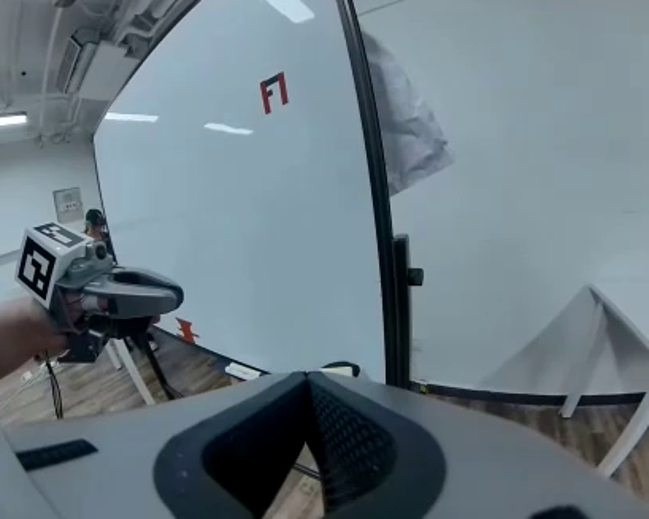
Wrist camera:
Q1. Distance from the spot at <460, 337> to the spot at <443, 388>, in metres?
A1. My estimate is 0.37 m.

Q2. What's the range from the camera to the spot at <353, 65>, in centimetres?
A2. The camera is 27 cm from the spot at <353, 65>.

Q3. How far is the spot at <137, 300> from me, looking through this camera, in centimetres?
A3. Looks like 20 cm.

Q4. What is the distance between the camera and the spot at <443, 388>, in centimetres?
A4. The camera is 128 cm from the spot at <443, 388>.

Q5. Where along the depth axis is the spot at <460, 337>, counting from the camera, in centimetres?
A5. 118 cm from the camera.

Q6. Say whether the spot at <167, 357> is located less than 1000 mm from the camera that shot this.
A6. no

